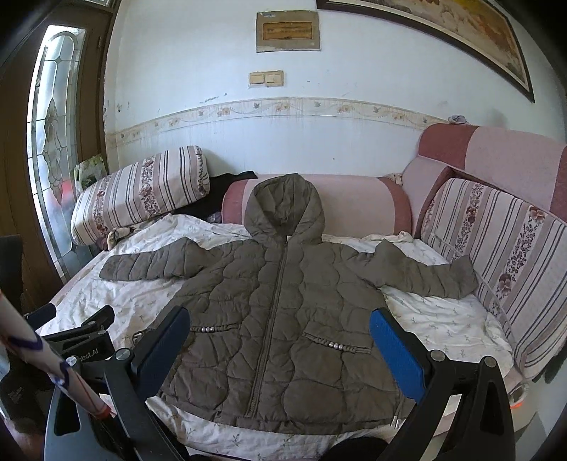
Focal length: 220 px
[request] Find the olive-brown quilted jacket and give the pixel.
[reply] (284, 318)
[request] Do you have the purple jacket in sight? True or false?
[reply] false
